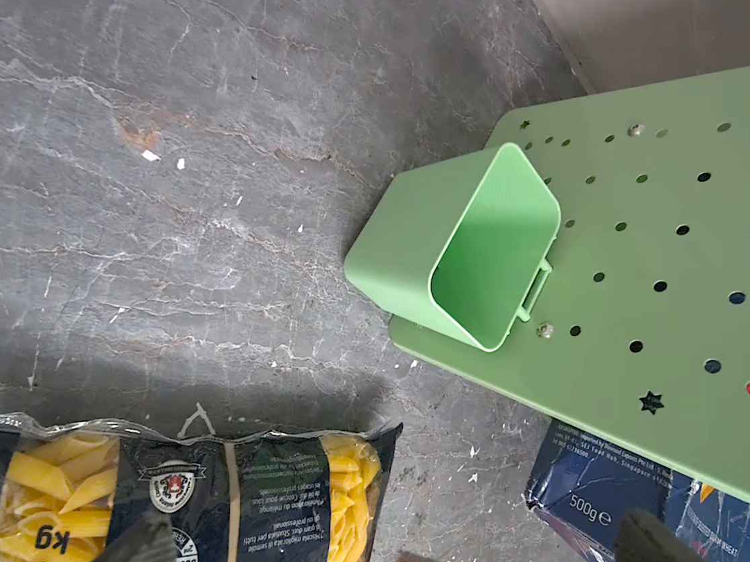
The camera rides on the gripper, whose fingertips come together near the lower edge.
fingertip-to-penne bag at (270, 501) lateral offset: 2.5 inches left
remaining stroke from the jaw tips to the penne bag at (270, 501): 4.0 inches
